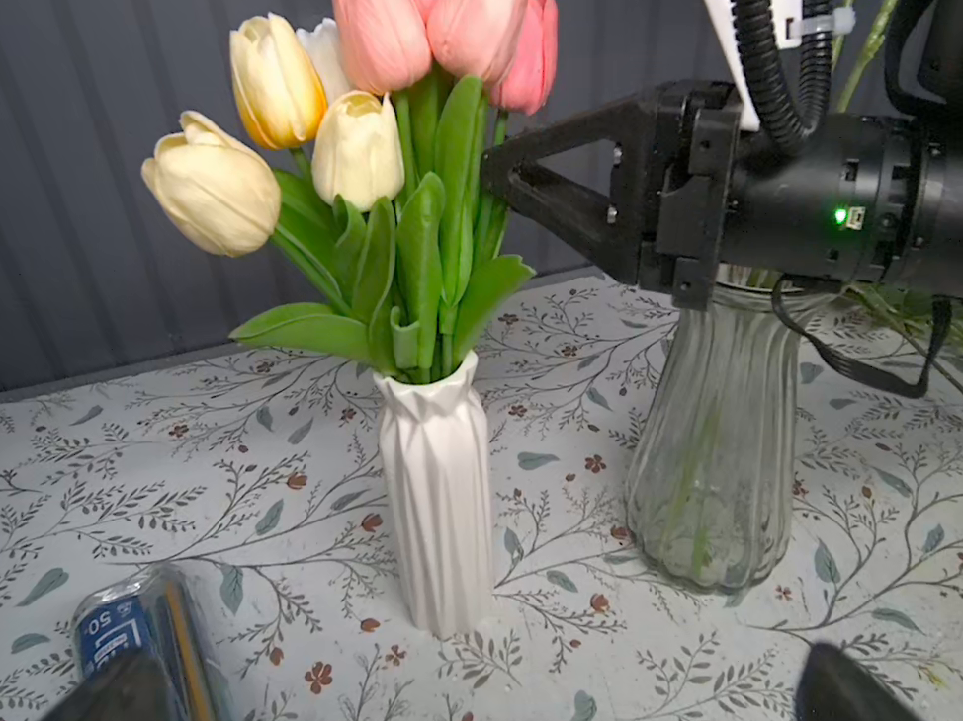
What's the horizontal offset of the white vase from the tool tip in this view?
1.8 centimeters to the left.
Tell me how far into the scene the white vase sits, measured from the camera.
About 33.3 centimeters.
